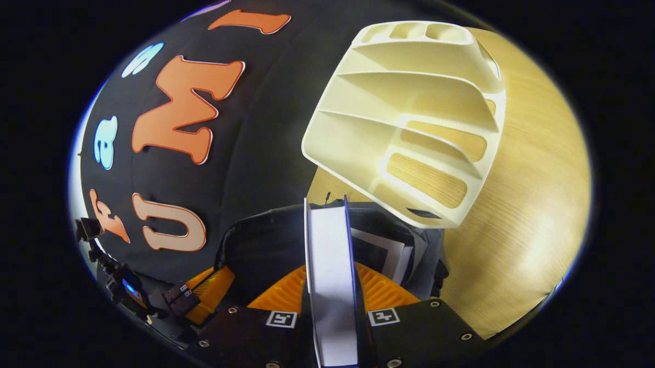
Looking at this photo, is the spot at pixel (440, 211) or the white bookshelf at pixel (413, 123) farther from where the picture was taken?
the white bookshelf at pixel (413, 123)
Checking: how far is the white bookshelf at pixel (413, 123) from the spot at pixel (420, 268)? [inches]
11 inches
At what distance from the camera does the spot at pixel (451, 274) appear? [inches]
7 inches
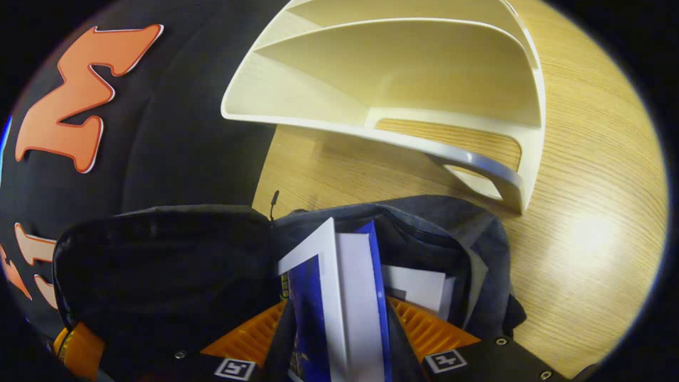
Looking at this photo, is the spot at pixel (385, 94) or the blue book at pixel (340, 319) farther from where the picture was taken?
the spot at pixel (385, 94)
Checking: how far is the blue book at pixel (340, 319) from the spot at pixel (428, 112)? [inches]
9 inches
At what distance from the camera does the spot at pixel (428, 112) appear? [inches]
8 inches
